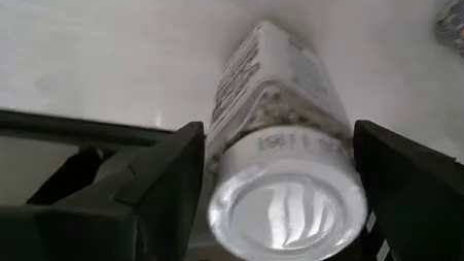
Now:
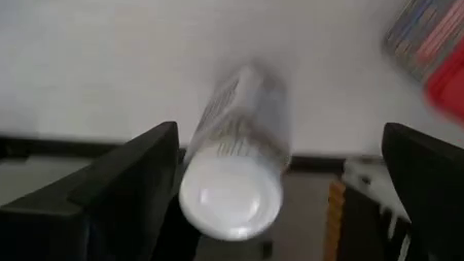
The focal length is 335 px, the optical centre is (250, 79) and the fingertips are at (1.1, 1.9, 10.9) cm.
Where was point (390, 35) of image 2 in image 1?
[450, 14]
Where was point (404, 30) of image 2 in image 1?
out of view
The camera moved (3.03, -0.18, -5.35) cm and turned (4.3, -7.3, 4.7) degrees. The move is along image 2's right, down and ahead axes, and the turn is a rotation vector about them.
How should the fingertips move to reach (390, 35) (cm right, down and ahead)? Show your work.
Match in image 1: (450, 14)
Lens distortion: small
With the camera's turn undone = (450, 14) rotated by (-4.3, 7.3, -4.7) degrees = (504, 16)
Parallax in x = 504 - 390 = 114 px
Pixels from centre = 504 - 250 = 254 px
Depth = (focal length * move right - pixels from centre * move ahead) / parallax = (335 * 3.03 - 254 * (-5.35)) / 114 = (1015.05 - (-1358.9)) / 114 = 2373.95 / 114 = 20.8 cm
Right of the camera = (x - centre x) * depth / focal length = (390 - 250) * 20.8 / 335 = 8.7 cm
Down from the camera = (y - centre y) * depth / focal length = (35 - 79) * 20.8 / 335 = -2.7 cm
From the fingertips = (right, down, depth) - fingertips = (8.7, -2.7, 20.8) - (1.1, 1.9, 10.9) = (7.6, -4.6, 9.9) cm
Would closing now pinch that exact spot? no
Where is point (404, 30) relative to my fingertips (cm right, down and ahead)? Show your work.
Match in image 1: out of view, so can't triangulate
Depth ≈ 19.3 cm
Right of the camera = (x - centre x) * depth / focal length = (404 - 250) * 19.3 / 335 = 8.9 cm
Down from the camera = (y - centre y) * depth / focal length = (30 - 79) * 19.3 / 335 = -2.8 cm
From the fingertips = (right, down, depth) - fingertips = (8.9, -2.8, 19.3) - (1.1, 1.9, 10.9) = (7.8, -4.7, 8.4) cm
Would closing now pinch that exact spot? no
